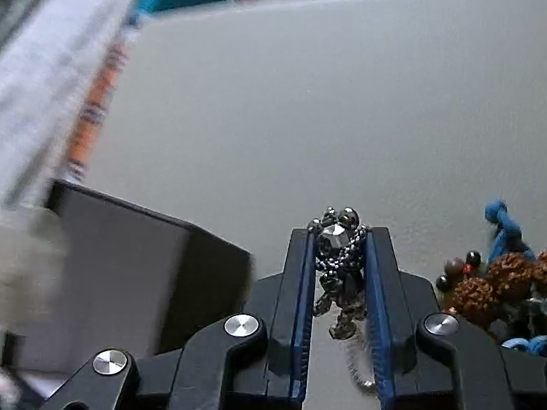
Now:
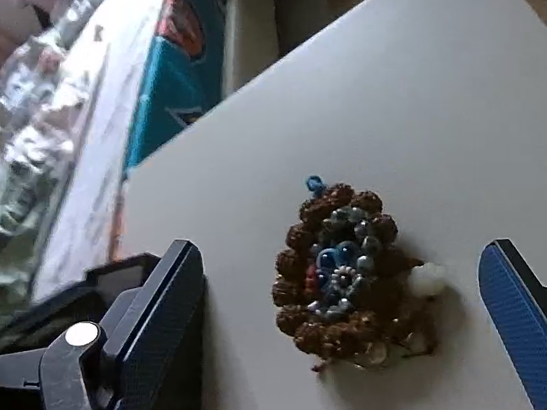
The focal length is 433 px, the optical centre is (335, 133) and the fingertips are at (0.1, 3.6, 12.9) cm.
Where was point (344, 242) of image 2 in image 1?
[543, 337]
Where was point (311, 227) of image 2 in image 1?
[499, 296]
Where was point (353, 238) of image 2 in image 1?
out of view
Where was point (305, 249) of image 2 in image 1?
[485, 323]
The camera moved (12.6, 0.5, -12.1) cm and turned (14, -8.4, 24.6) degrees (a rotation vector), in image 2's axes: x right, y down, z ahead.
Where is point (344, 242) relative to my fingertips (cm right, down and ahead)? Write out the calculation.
Same point in image 1: (543, 337)
Lens distortion: too large to triangulate
Estimated depth ≈ 23.1 cm
Right of the camera ≈ 0.5 cm
Down from the camera ≈ 6.0 cm
From the fingertips = (right, down, depth) − fingertips = (0.5, 6.0, 23.1) − (0.1, 3.6, 12.9) = (0.4, 2.4, 10.2) cm
If I closed now, would that point be between the fingertips? no
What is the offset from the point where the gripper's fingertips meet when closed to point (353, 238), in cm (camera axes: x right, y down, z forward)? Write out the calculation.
Same point in image 1: out of view, so can't triangulate
Estimated depth ≈ 23.4 cm
Right of the camera = (x − centre x) × depth / focal length = (353 − 335) × 23.4 / 433 = 1.0 cm
Down from the camera = (y − centre y) × depth / focal length = (238 − 133) × 23.4 / 433 = 5.7 cm
From the fingertips = (right, down, depth) − fingertips = (1.0, 5.7, 23.4) − (0.1, 3.6, 12.9) = (0.9, 2.1, 10.5) cm
If I closed now, would that point be between the fingertips? no
